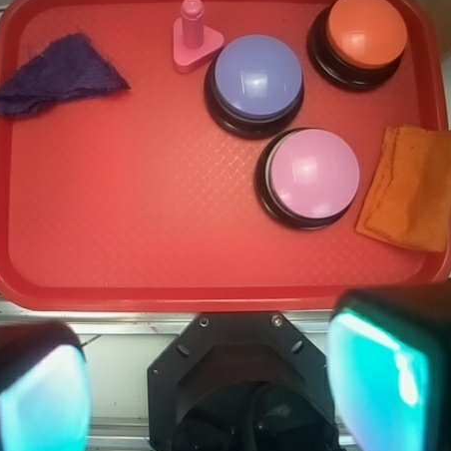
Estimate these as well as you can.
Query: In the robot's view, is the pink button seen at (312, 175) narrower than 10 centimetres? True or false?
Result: True.
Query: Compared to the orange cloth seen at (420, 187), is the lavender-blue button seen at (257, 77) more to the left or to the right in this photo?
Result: left
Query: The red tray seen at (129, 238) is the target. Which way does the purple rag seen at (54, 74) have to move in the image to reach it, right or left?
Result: right
